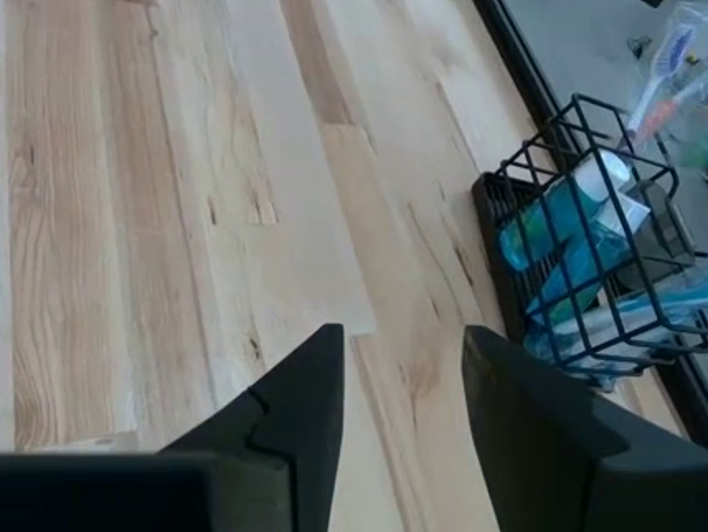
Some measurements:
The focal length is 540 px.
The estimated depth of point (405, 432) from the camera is 28.2 centimeters.
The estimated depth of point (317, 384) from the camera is 7.7 centimeters.
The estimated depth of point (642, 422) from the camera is 6.7 centimeters.
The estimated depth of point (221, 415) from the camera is 6.8 centimeters.
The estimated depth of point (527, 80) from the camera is 49.0 centimeters.
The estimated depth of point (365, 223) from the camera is 33.5 centimeters.
